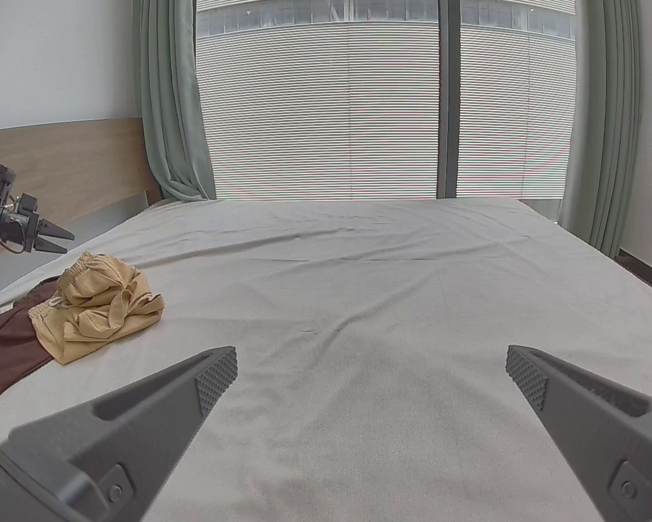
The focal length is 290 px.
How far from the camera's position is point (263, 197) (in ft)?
5.272

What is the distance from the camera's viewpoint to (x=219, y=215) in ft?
4.254

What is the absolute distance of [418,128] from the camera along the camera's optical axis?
4.487 ft

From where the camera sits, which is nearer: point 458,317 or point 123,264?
point 458,317

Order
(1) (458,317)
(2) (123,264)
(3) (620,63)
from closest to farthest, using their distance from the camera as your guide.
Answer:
(1) (458,317), (2) (123,264), (3) (620,63)

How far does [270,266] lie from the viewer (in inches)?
32.94

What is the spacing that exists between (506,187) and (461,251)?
826 millimetres

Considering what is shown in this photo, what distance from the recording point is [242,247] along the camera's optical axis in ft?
3.139

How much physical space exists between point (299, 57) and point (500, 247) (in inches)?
51.38

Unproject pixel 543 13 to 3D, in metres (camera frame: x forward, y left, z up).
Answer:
(0.878, -1.102, 1.245)

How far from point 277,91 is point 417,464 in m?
1.571

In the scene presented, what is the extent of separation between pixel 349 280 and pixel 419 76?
3.901ft

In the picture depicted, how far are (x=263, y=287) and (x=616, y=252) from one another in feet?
6.414

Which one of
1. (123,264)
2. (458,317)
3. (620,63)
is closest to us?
(458,317)

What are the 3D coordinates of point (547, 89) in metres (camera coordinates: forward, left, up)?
(1.054, -1.138, 0.854)

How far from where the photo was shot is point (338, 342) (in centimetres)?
54.1

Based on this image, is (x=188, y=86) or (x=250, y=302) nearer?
(x=250, y=302)

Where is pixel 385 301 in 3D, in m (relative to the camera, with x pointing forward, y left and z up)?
(0.643, -0.129, -0.092)

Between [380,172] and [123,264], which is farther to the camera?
[380,172]

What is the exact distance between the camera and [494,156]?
1.269 meters

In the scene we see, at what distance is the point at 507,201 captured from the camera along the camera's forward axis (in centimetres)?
125.6

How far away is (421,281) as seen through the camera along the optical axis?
2.301ft

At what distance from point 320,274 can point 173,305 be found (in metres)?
0.373
